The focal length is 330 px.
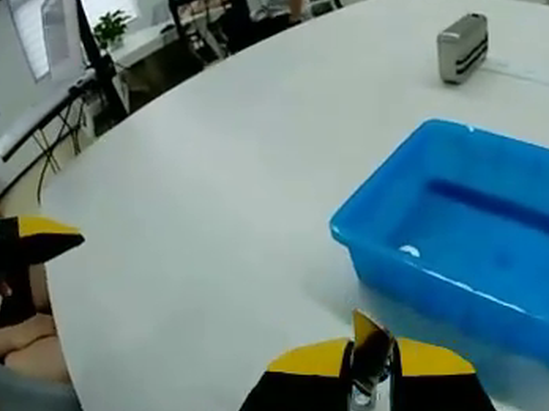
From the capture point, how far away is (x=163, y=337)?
22.0 cm

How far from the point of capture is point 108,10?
317.2 cm

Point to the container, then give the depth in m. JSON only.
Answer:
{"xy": [505, 241], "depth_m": 0.176}

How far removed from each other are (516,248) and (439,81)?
268 millimetres

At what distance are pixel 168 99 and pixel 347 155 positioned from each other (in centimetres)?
44.3

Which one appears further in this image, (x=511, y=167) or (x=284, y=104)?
(x=284, y=104)

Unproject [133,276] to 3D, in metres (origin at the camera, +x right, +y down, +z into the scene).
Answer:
(-0.129, 0.063, 0.277)

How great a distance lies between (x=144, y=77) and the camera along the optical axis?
2448mm

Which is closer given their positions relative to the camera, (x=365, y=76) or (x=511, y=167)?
(x=511, y=167)

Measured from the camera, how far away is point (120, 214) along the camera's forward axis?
0.358 meters

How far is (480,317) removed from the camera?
5.05 inches

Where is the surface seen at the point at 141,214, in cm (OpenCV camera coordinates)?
(-14.6, 1.2, 34.1)

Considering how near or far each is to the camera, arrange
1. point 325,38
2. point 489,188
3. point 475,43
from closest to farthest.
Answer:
point 489,188
point 475,43
point 325,38

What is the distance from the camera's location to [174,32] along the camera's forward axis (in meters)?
1.822

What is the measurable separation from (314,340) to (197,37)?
7.266 feet

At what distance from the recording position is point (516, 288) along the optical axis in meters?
0.153

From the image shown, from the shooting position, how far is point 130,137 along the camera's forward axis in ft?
1.736

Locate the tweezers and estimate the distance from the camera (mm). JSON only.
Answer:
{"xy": [365, 372], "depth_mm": 101}

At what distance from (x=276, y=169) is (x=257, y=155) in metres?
0.039
